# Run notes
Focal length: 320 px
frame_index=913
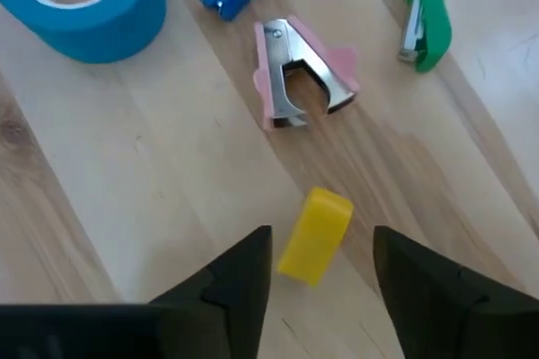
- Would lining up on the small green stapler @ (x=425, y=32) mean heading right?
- yes
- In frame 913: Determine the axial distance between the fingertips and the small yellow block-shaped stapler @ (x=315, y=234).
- 0.6 inches.
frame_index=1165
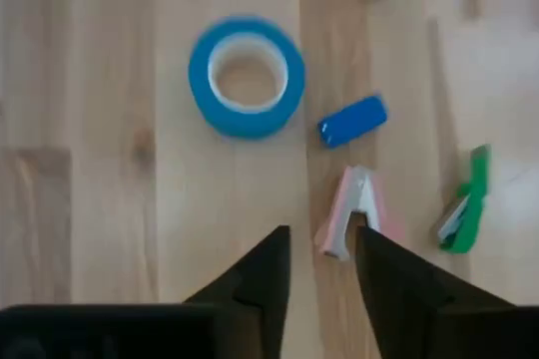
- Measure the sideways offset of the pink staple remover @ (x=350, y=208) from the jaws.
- Best guess: 0.8 inches right.
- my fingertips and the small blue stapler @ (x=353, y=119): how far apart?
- About 3.7 inches straight-line.
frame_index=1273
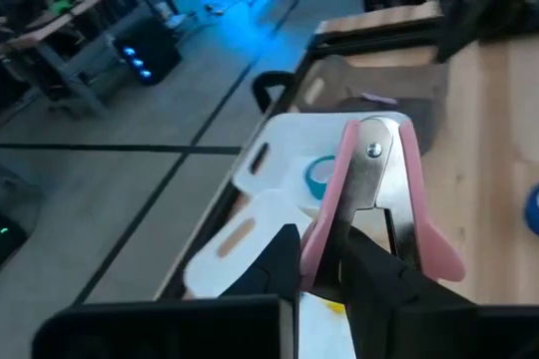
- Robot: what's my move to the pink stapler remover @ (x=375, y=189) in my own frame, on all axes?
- 0.6 inches right, 0.7 inches up and 0.1 inches back, gripper frame.
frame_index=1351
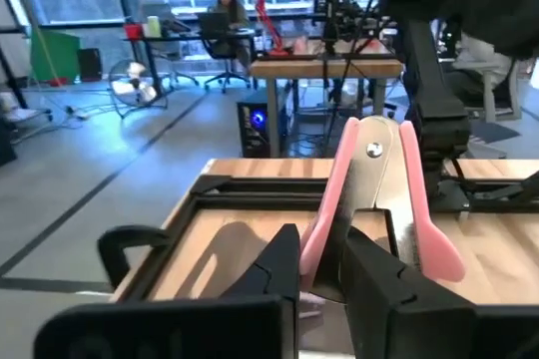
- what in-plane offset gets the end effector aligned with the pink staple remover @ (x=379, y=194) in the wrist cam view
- The move is 0.6 inches right and 0.7 inches up.
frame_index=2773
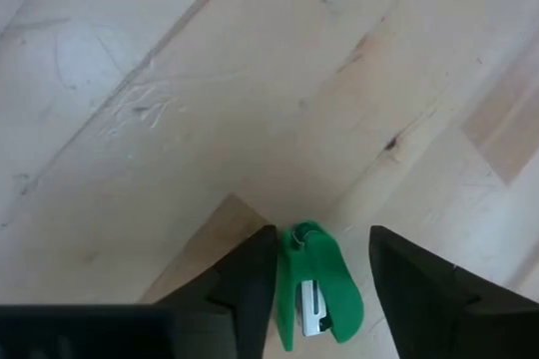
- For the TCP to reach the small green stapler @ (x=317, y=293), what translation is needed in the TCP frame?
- Should be 0.1 inches left, 0.4 inches down and 0.6 inches back.
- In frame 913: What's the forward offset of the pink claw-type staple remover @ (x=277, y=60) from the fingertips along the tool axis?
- I'd say 2.2 inches.
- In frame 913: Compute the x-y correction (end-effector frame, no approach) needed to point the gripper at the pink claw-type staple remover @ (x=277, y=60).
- Just 0.7 inches left and 2.3 inches up.
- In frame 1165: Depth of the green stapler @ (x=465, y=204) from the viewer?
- Estimated at 7.9 inches.
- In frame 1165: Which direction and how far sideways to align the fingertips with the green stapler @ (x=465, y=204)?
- I'd say 3.8 inches right.
